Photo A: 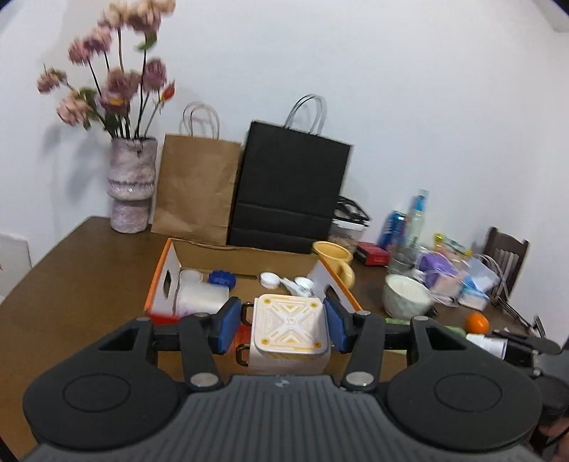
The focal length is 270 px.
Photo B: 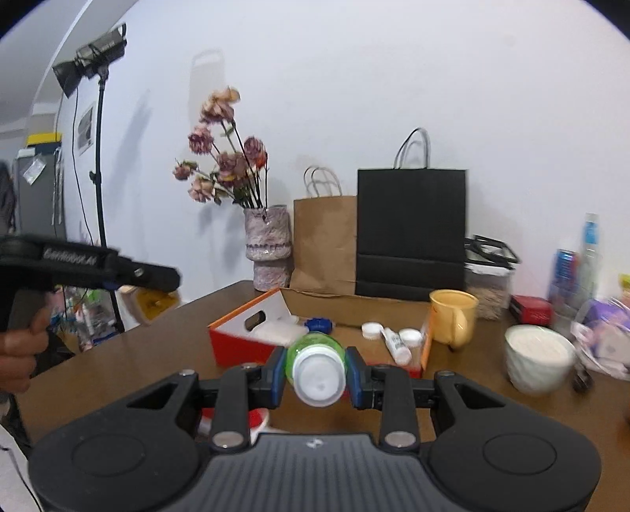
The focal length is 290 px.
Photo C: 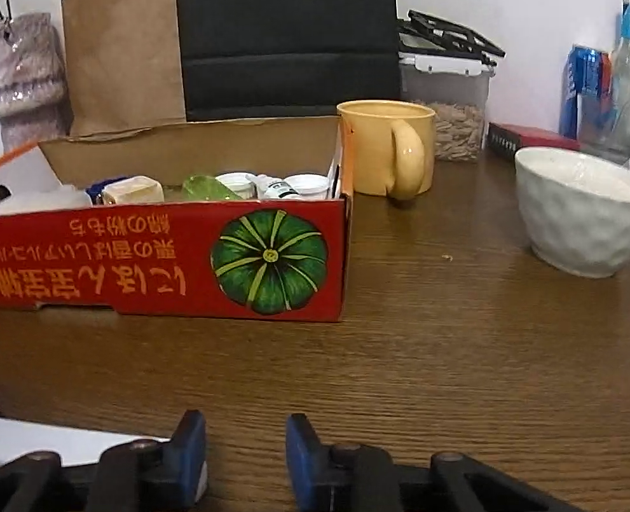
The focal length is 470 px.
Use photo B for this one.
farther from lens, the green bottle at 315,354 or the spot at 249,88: the spot at 249,88
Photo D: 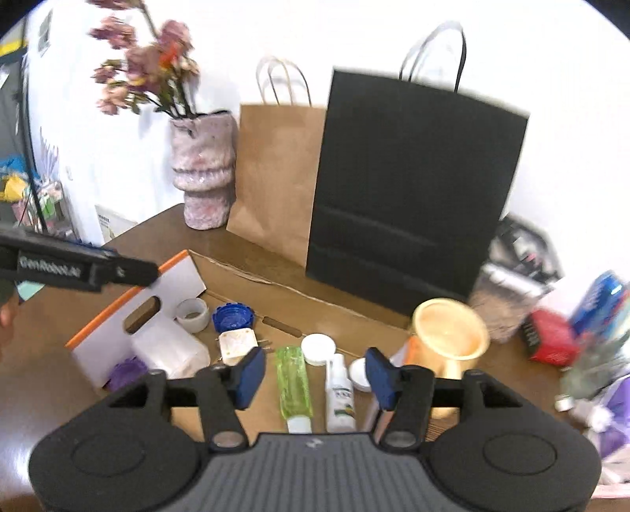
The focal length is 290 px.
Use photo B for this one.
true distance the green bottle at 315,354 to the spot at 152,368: 452 mm
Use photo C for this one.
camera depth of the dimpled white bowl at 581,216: 272 mm
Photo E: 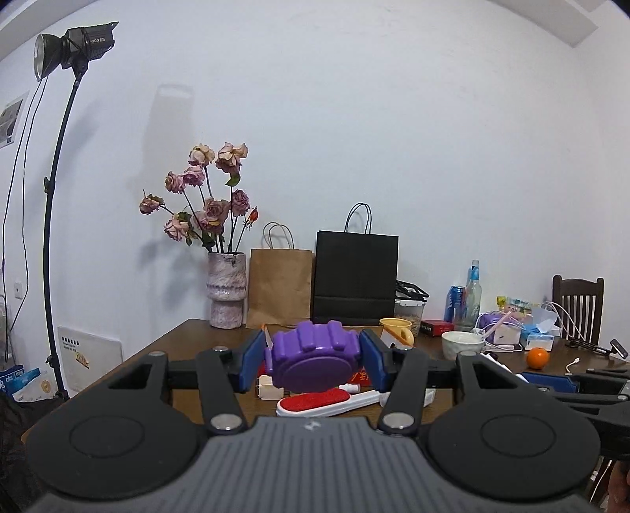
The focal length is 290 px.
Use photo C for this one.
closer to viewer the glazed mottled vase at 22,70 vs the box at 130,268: the box
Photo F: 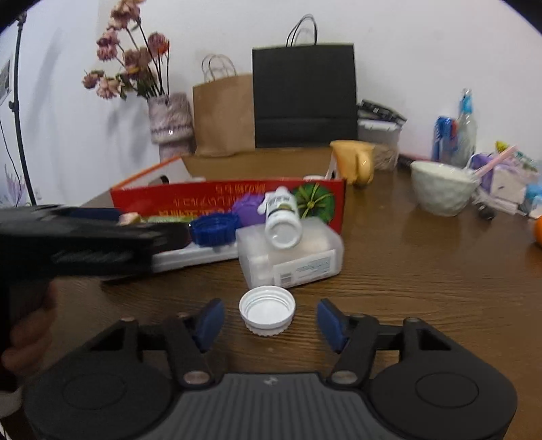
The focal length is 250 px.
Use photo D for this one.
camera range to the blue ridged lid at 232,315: 371 mm
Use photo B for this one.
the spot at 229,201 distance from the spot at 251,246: 270 mm
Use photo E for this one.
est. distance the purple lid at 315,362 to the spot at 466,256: 1053 mm
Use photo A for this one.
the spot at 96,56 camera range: 473 mm
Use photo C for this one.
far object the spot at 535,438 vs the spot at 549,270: the spot at 549,270
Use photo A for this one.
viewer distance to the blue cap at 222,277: 500 mm
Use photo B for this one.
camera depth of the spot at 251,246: 805 mm
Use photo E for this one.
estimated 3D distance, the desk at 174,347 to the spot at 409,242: 823 mm
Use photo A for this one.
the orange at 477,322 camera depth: 496 mm
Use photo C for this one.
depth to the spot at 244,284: 243 mm
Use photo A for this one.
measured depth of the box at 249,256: 548 mm
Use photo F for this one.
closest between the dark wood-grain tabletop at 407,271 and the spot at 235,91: the dark wood-grain tabletop at 407,271
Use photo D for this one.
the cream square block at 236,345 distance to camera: 321 mm
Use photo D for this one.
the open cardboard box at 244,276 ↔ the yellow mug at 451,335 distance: 272 mm
